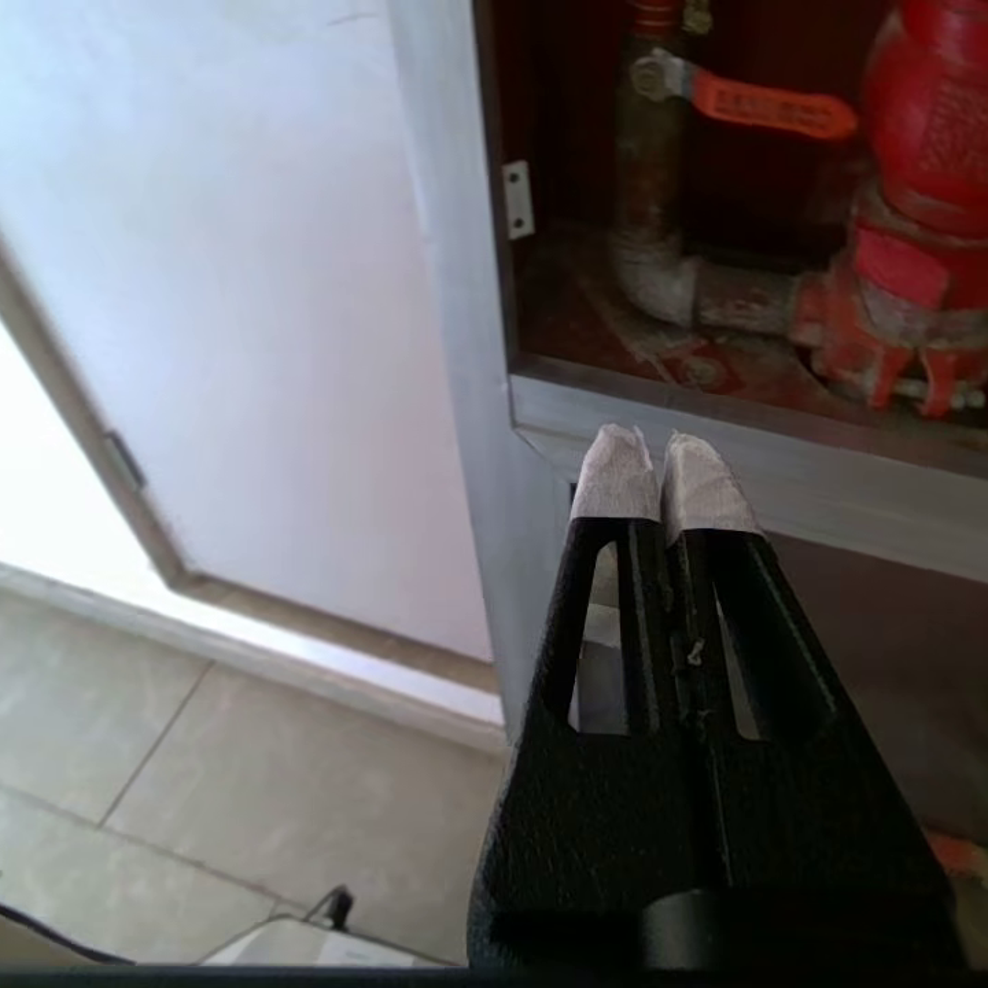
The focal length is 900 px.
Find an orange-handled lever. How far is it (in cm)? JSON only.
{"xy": [811, 114], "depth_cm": 37.6}
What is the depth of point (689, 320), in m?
0.507
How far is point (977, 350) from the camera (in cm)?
44.2
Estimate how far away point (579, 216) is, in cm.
59.1
